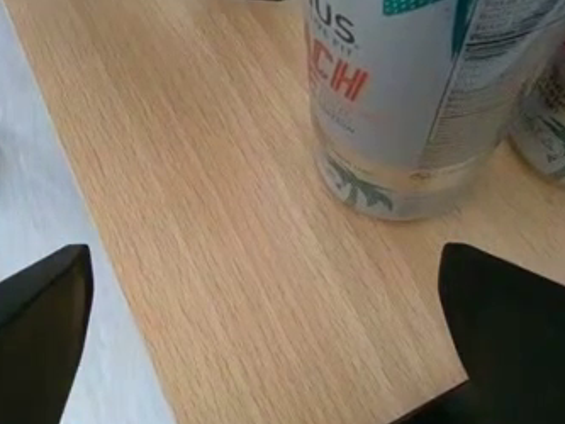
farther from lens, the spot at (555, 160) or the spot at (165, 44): spot at (165, 44)
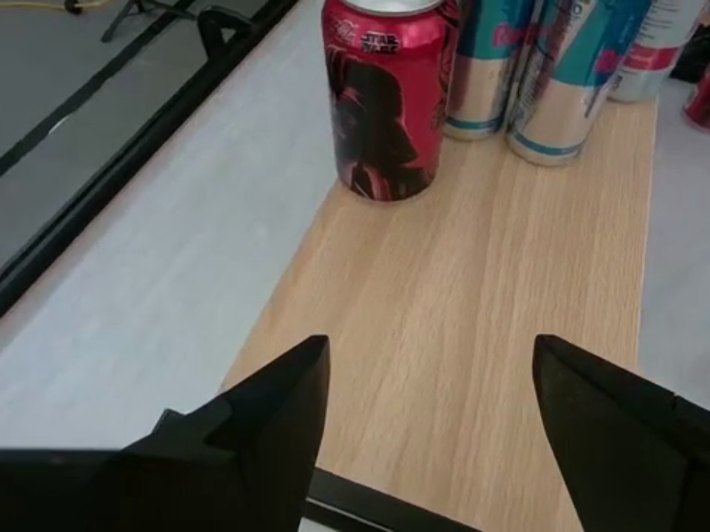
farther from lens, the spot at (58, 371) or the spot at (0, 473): spot at (58, 371)
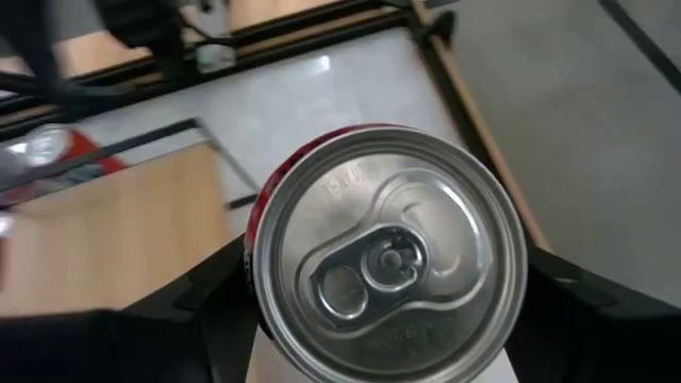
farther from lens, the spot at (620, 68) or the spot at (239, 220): spot at (620, 68)
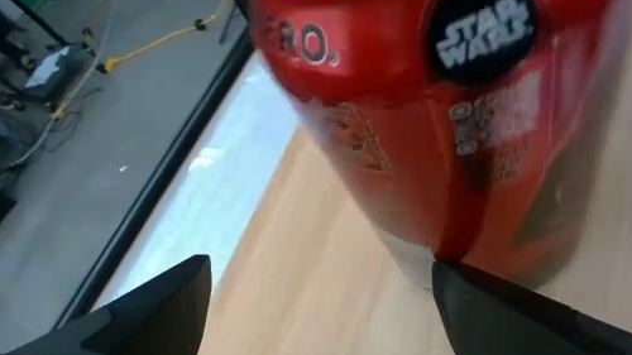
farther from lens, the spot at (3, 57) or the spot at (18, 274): spot at (3, 57)
